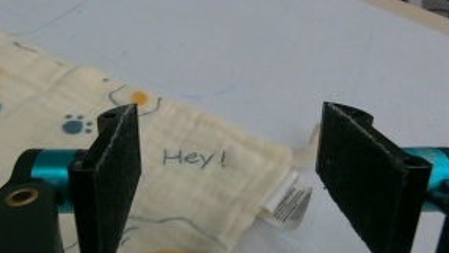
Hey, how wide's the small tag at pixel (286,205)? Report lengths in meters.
0.017 meters.

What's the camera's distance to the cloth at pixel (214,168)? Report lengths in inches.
7.1 inches.

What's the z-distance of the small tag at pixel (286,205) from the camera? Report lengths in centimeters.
17.3 centimeters.

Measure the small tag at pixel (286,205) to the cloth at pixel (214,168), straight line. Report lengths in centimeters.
4.1 centimeters.

